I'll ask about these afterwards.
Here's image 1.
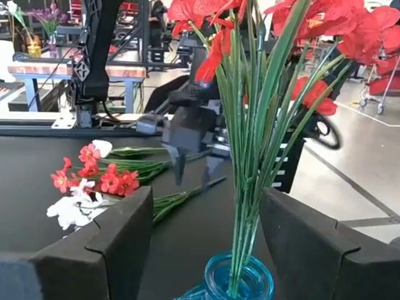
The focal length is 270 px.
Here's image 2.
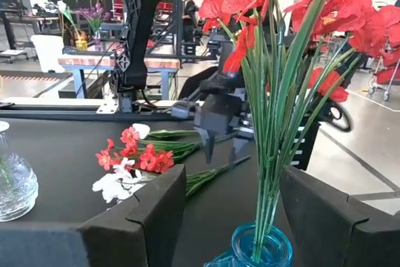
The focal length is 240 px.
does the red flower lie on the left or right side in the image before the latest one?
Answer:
left
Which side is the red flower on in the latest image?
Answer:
left
